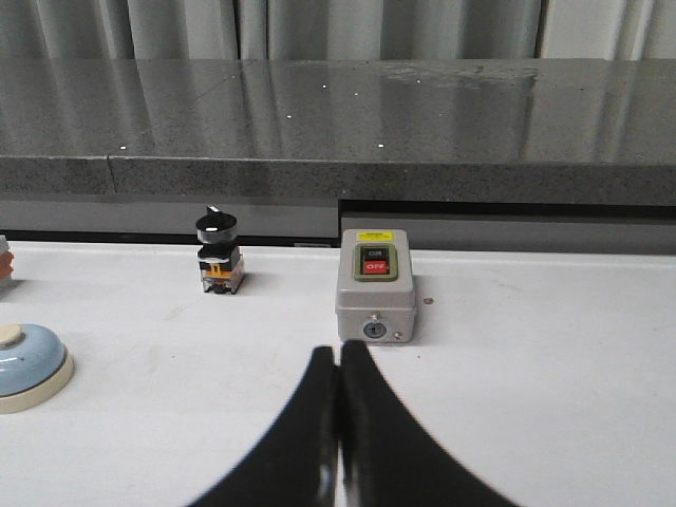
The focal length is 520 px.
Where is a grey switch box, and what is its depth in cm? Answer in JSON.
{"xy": [376, 289], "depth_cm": 37.8}
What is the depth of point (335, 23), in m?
1.086
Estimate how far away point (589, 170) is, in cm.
46.9
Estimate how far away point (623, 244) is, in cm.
51.6
